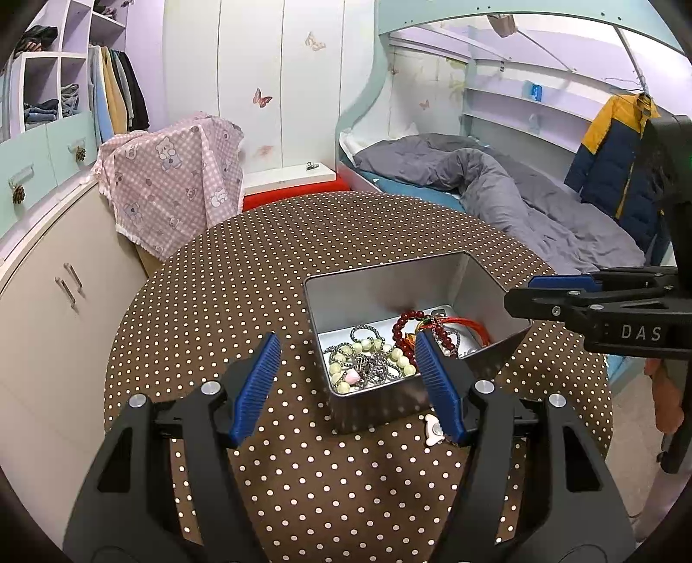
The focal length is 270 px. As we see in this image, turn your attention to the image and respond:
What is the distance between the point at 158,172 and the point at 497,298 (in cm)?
107.7

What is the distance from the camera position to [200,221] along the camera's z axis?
0.920 metres

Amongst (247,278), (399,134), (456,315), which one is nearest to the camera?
(456,315)

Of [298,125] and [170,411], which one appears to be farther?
[298,125]

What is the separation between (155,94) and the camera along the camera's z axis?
3.139 ft

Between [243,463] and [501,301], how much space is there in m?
0.218

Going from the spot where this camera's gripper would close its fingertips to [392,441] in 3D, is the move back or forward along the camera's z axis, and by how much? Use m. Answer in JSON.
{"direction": "forward", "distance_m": 0.021}

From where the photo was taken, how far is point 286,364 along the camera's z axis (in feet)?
0.657

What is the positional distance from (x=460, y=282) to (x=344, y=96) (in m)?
1.711

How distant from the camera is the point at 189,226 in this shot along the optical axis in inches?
35.99

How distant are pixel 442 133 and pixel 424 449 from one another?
2242 millimetres

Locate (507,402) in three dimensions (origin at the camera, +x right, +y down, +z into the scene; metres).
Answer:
(0.048, 0.040, 0.063)

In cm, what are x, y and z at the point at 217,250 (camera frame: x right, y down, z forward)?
(-17.2, -2.4, 32.5)

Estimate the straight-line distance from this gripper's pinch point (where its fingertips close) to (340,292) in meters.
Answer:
0.071

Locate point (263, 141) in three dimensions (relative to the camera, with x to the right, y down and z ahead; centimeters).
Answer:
(-53.1, -79.8, 149.6)

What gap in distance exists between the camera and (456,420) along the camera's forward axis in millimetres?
64

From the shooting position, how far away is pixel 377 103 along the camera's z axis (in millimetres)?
1591

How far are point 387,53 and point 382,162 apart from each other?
88.1 centimetres

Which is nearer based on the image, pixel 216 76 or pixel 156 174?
pixel 156 174

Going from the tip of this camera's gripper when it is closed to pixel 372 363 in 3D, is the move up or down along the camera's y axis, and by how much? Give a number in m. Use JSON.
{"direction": "down", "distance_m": 0.039}

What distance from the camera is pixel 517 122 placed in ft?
4.547

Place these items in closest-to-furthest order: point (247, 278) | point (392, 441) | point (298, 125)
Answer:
point (392, 441), point (247, 278), point (298, 125)

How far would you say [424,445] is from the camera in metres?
0.147

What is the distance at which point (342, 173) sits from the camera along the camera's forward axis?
5.546 feet

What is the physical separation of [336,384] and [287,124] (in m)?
1.684

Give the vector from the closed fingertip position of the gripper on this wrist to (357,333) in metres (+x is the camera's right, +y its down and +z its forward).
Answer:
(0.008, 0.022, 0.095)
